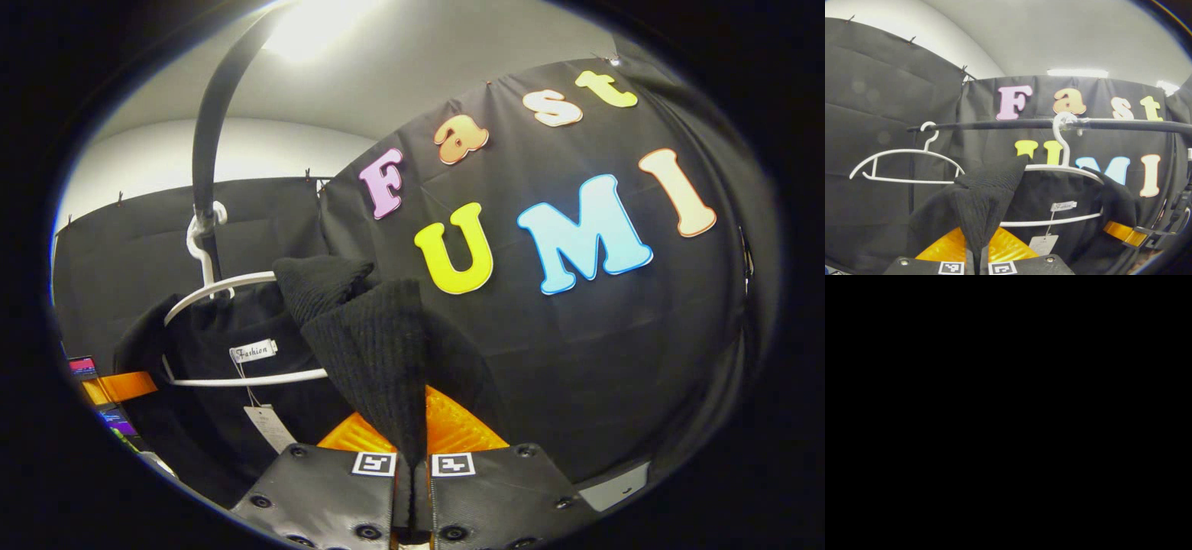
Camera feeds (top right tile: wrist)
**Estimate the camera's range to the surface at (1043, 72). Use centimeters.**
297 cm

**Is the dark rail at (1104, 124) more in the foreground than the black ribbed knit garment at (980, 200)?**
no

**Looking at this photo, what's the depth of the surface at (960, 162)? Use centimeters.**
108 cm

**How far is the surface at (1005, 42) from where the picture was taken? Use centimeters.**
234 cm

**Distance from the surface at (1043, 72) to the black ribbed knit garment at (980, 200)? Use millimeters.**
3347 mm

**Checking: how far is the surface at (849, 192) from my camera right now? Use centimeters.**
45 cm

